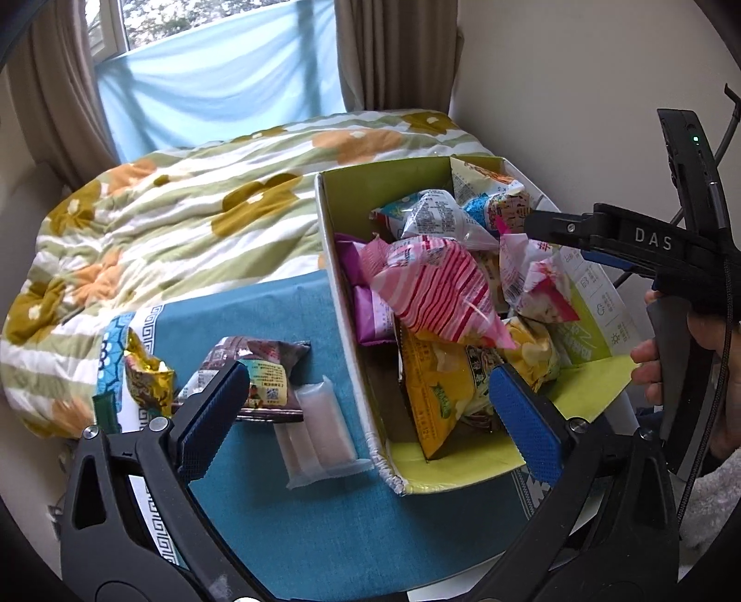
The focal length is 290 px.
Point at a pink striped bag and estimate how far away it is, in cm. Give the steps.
Pixel: (430, 281)
Edges: (407, 327), (476, 264)
Size in the image = √((476 − 407)² + (327 − 264)²) = 93 px
Physical size ≈ 6.1 cm
Distance from the camera = focal length × physical size ÷ size in the image = 290 × 6.1 ÷ 93 = 19.0 cm
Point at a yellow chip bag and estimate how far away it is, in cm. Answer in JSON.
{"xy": [446, 377], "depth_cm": 20.0}
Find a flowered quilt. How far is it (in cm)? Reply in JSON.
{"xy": [168, 226], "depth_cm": 71.4}
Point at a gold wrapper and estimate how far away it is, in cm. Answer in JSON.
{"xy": [150, 381], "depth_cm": 22.9}
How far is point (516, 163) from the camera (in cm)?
92.4
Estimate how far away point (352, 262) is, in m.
0.268
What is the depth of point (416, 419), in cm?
19.6
